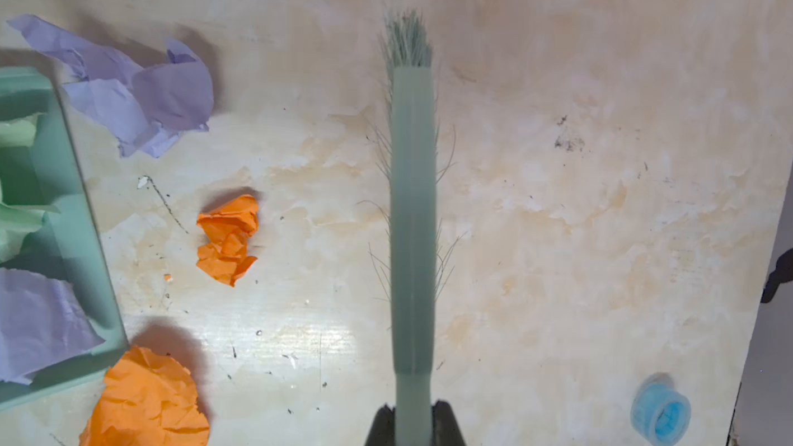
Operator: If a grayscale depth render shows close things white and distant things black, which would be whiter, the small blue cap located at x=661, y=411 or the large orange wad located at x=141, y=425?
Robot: the large orange wad
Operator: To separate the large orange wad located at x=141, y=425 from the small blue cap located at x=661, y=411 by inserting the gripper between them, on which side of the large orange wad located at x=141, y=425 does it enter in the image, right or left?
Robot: right
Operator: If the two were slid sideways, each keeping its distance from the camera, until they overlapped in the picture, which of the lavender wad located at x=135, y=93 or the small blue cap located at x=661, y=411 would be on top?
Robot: the lavender wad
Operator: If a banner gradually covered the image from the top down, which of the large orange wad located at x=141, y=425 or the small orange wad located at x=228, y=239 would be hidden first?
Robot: the small orange wad
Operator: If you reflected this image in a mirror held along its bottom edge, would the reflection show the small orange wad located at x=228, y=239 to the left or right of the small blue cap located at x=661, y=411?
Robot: left
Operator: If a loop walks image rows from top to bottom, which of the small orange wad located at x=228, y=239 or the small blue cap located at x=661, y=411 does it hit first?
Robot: the small orange wad
